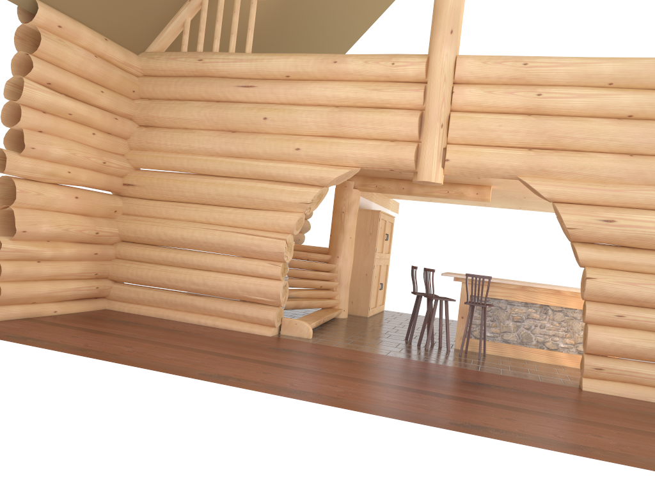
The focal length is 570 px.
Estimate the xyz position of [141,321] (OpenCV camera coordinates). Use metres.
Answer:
(-2.92, 1.19, 8.90)

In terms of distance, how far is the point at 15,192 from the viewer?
8.22 metres

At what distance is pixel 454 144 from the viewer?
8271mm

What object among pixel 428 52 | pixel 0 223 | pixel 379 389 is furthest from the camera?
pixel 428 52

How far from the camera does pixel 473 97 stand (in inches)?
321

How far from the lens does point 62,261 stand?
8.72m

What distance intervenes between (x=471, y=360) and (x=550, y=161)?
3.18 m

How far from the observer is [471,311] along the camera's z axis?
9.27 metres

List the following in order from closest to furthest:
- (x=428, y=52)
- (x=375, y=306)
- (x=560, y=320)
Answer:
(x=428, y=52), (x=560, y=320), (x=375, y=306)

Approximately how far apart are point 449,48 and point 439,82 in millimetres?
514

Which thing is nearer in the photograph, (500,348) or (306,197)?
(306,197)

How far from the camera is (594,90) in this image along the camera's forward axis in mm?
7719

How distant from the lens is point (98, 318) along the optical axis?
28.6 feet

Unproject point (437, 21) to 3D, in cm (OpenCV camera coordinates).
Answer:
(159, -325, 822)

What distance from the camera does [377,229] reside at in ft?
41.6

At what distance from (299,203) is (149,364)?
12.0 feet

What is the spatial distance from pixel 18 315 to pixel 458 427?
6.21 m

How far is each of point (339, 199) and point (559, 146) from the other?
5.15 m

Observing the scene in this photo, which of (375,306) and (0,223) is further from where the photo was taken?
(375,306)

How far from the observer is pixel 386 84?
339 inches

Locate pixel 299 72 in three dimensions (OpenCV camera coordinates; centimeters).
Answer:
(-44, -273, 895)

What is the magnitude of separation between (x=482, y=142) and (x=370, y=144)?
163 cm
